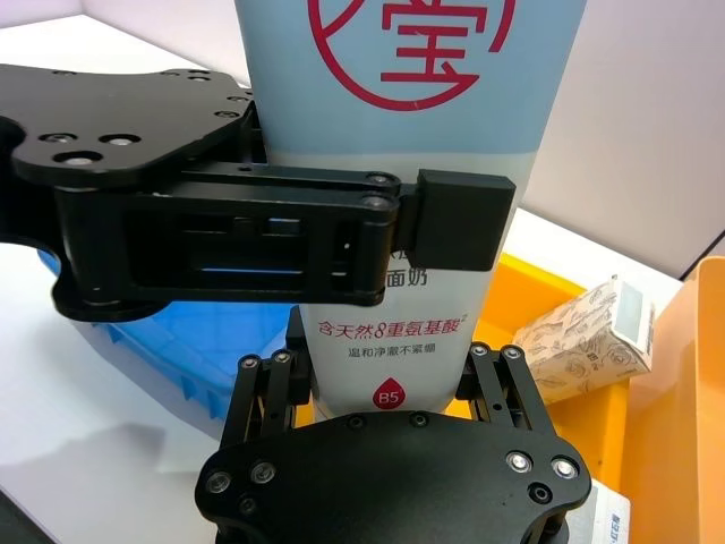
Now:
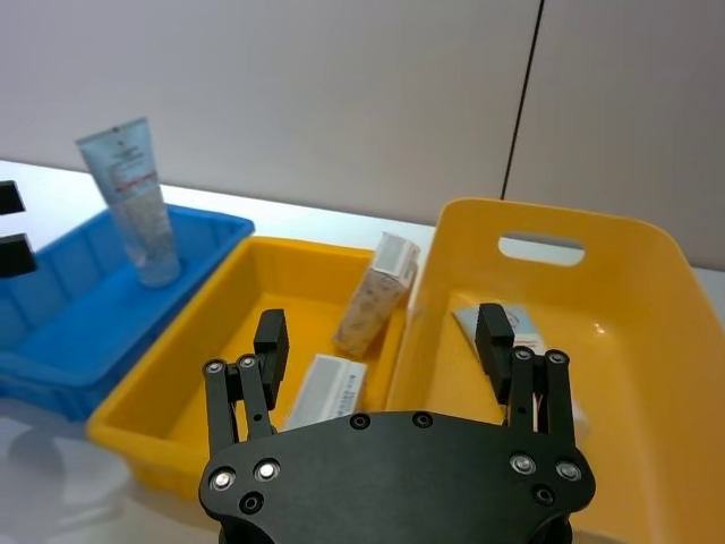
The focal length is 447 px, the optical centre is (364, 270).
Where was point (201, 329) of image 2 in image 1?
hidden
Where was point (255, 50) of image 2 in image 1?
out of view
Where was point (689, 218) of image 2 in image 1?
out of view
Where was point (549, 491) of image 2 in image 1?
on the gripper
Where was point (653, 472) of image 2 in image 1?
out of view
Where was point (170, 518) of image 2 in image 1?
out of view
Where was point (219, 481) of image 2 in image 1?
on the gripper
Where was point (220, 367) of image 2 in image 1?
on the gripper
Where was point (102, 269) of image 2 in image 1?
hidden
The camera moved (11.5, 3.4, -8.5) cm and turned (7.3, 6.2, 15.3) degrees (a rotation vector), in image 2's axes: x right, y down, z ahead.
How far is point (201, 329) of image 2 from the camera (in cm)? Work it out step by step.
Same point in image 1: hidden, so can't triangulate
Estimated depth ≈ 36.8 cm
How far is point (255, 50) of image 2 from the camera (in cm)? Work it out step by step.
Same point in image 1: out of view, so can't triangulate
Estimated depth ≈ 50.4 cm
